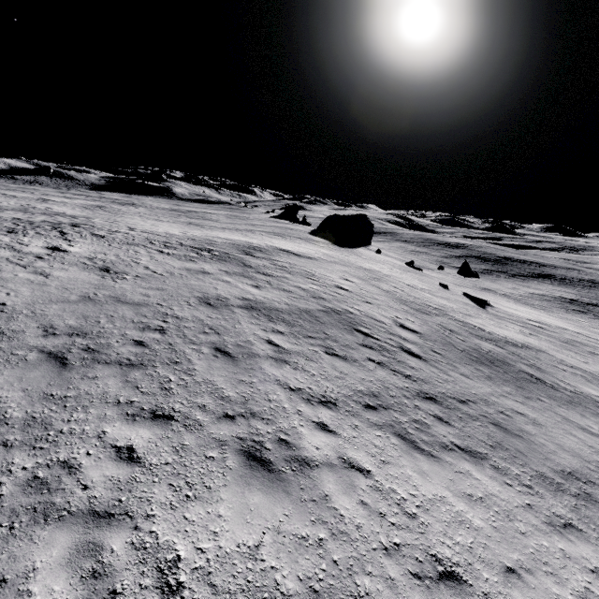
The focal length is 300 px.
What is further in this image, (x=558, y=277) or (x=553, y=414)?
(x=558, y=277)

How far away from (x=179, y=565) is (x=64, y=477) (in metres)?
2.38

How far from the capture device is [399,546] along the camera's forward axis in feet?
16.2

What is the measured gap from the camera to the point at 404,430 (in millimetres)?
8086

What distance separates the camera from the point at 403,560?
15.6 feet

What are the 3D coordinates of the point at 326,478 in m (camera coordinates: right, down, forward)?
(0.51, 3.46, 5.78)

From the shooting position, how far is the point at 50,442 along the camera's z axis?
17.4 ft

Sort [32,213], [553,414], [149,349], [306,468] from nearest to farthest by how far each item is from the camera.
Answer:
[306,468] < [149,349] < [553,414] < [32,213]

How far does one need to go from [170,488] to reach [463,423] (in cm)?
845

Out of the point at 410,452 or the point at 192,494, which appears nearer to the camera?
the point at 192,494

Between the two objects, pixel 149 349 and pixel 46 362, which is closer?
pixel 46 362

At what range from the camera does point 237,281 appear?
16.9 meters

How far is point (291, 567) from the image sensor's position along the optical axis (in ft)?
13.9

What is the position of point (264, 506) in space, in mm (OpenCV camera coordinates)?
(-587, 3466, 5008)

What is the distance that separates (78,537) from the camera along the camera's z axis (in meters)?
4.02

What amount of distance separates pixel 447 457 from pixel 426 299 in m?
17.6

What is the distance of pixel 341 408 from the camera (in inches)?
321

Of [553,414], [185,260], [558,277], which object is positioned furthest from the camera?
[558,277]

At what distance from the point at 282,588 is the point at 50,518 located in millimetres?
3353

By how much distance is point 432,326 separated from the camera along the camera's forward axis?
17.4 metres

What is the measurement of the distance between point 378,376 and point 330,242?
42.7 metres

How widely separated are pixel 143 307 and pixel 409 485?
10.1 m

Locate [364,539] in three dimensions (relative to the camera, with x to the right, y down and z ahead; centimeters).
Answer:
(106, 390, 486)
